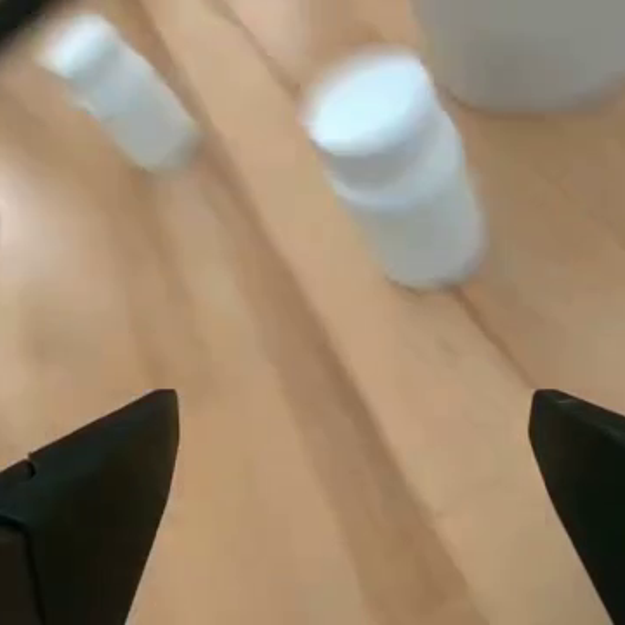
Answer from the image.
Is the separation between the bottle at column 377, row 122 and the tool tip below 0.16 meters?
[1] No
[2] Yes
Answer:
2
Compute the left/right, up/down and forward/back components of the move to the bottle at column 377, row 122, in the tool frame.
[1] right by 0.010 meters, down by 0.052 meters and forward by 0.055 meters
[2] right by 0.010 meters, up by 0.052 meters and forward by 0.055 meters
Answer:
2
